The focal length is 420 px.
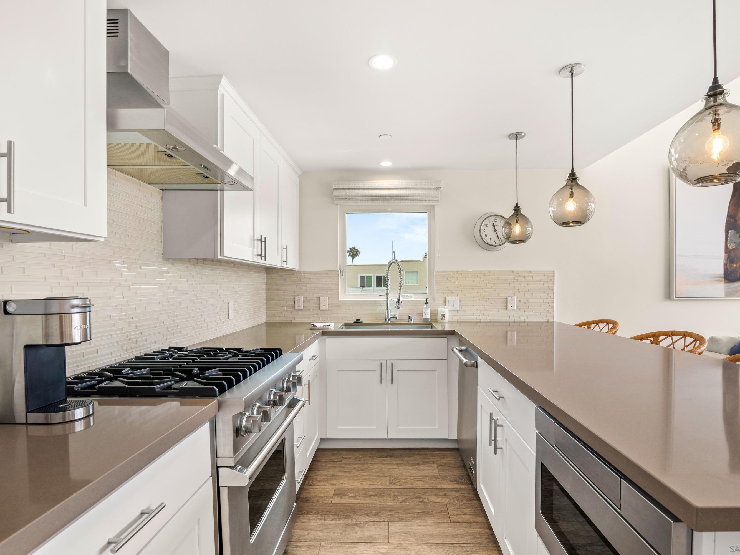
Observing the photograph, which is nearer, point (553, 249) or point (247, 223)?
point (247, 223)

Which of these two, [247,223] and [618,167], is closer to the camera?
[247,223]

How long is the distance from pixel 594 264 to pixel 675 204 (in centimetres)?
85

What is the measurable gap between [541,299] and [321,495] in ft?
8.06

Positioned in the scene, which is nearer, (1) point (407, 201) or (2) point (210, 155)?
(2) point (210, 155)

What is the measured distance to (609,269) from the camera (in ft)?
12.0

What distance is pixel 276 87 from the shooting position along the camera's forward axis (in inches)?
82.6

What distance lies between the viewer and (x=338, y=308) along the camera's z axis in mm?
3752

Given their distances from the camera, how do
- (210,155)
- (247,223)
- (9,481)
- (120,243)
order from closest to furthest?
(9,481) → (210,155) → (120,243) → (247,223)

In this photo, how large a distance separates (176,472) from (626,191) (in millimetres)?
3988

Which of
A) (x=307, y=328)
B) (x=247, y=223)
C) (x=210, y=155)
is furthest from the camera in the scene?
(x=307, y=328)

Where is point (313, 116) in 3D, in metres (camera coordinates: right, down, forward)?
(-0.33, -0.95, 2.48)

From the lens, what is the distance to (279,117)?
2.48 meters

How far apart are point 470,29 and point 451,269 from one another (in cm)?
232

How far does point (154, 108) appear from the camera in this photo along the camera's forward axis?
1.18 meters

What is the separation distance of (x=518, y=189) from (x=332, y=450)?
2673mm

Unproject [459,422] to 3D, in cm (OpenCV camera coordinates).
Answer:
(60, 97, 278)

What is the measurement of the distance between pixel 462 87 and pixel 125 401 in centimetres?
197

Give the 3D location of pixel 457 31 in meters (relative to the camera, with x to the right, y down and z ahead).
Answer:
(0.35, -0.96, 1.63)

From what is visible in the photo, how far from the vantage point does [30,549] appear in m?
0.58

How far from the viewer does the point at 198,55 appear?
1.79m

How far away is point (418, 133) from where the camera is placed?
2772 millimetres

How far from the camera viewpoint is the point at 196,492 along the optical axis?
1099 mm
